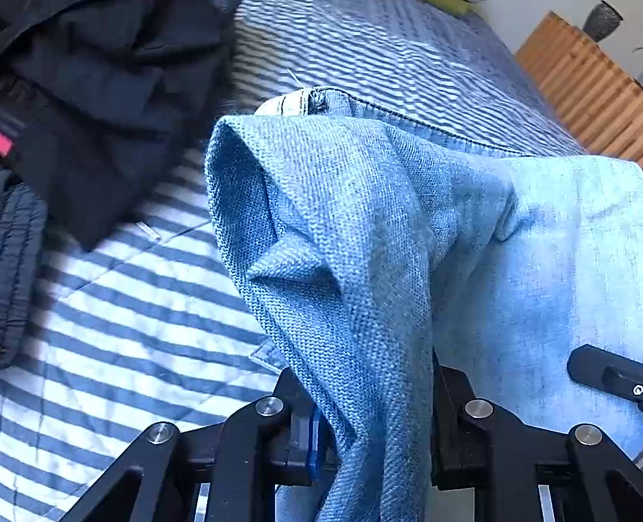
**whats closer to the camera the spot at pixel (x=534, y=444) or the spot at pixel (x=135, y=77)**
the spot at pixel (x=534, y=444)

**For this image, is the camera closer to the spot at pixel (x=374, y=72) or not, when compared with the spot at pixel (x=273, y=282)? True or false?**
false

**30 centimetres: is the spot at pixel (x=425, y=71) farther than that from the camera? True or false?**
true

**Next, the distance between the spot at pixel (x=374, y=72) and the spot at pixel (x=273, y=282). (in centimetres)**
51.3 centimetres

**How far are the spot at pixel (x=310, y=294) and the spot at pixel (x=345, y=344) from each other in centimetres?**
1.3 centimetres

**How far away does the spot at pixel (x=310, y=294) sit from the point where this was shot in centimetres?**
7.9 centimetres

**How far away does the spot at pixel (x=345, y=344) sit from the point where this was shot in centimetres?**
7.5 centimetres

